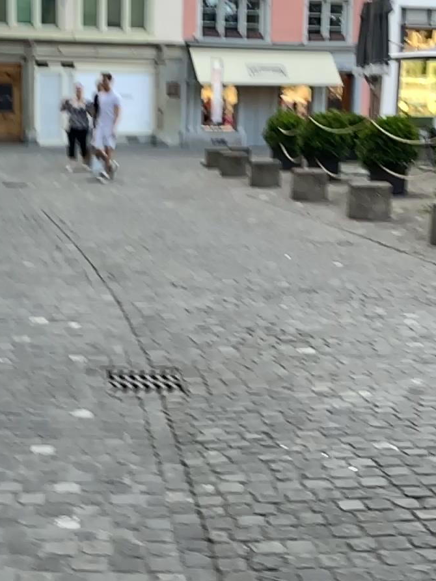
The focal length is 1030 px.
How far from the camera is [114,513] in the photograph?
3.40m

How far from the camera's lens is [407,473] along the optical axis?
12.5 ft

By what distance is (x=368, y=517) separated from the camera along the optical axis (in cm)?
340

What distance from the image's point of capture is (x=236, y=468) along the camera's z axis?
3848 mm

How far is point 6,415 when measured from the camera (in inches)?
171
